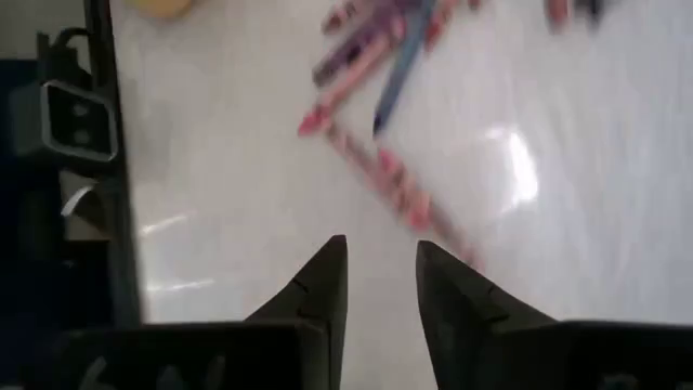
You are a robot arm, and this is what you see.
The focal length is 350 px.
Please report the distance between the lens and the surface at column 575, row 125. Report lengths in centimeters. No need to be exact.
Approximately 19 centimeters.
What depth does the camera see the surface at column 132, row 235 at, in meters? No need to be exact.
About 0.23 meters.
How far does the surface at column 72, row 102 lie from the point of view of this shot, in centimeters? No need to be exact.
The surface at column 72, row 102 sits about 22 centimeters away.
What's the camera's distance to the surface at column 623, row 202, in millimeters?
The camera is 184 millimeters from the surface at column 623, row 202.
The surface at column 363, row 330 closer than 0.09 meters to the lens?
no
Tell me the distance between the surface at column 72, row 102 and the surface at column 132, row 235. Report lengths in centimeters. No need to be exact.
Around 9 centimeters.
